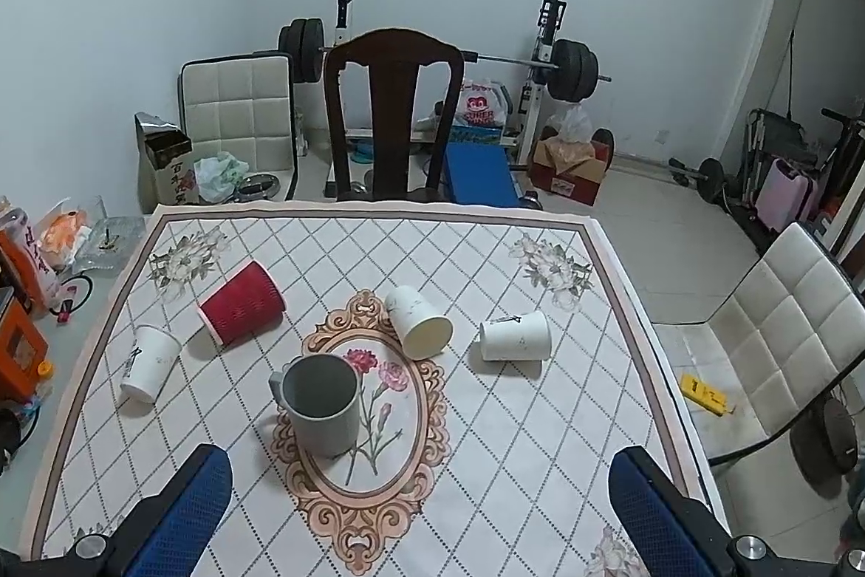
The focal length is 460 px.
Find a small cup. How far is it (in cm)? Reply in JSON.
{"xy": [318, 388], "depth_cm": 50.0}
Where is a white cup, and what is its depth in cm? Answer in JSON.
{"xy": [424, 332], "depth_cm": 59.2}
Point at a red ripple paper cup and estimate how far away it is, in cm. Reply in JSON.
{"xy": [247, 301], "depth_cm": 58.9}
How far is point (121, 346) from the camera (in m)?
0.591
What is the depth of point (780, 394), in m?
0.862
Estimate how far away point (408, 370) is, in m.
0.613
